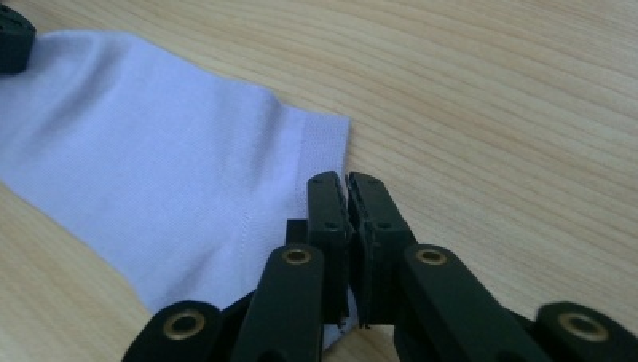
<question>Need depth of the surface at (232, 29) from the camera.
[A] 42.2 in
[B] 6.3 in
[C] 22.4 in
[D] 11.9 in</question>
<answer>[B]</answer>
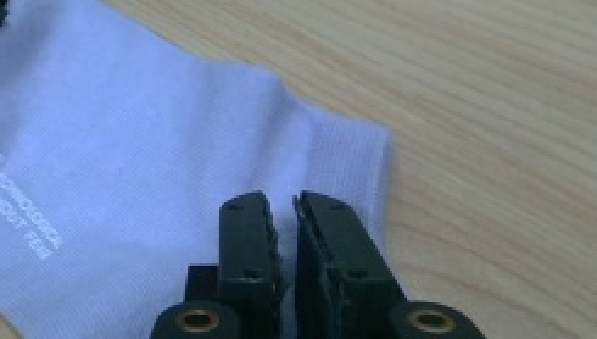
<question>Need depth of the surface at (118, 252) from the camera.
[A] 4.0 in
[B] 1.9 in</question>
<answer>[A]</answer>
